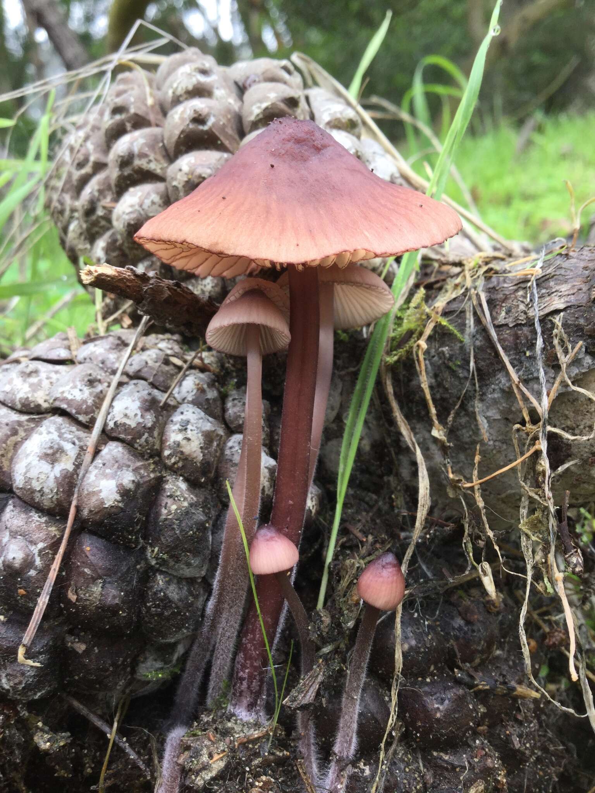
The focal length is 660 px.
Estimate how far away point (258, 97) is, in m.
0.134
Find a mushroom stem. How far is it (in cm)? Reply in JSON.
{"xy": [285, 482], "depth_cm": 11.2}
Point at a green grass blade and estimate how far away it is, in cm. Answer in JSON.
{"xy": [255, 595], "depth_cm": 9.9}
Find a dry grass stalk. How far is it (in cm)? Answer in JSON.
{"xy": [74, 500], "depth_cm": 10.2}
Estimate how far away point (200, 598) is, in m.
0.112
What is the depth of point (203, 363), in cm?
12.6
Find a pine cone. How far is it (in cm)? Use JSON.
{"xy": [178, 146], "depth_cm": 13.1}
